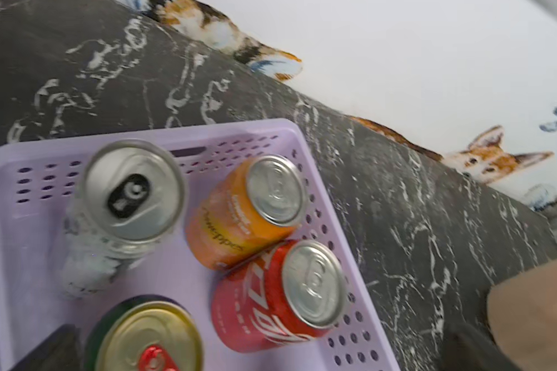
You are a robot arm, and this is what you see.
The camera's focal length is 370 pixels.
<question>If someone behind the camera can't find the green can @ (143,355), should I say check to the right or left of the red can @ (281,297)? Answer in JSON.</question>
<answer>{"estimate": "left"}</answer>
<question>Would a small pan to the left move the lavender basket @ (29,174) closer to the edge of the picture? Answer in JSON.</question>
<answer>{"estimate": "no"}</answer>
<question>If the arm is centered on the green can @ (143,355) and needs to be centered on the red can @ (281,297), does it move left or right in the camera view? Answer in JSON.</question>
<answer>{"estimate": "right"}</answer>
<question>Which way should the wrist camera pan, left or right, to push the lavender basket @ (29,174) out of the image soonest? Answer in JSON.</question>
<answer>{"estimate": "right"}</answer>
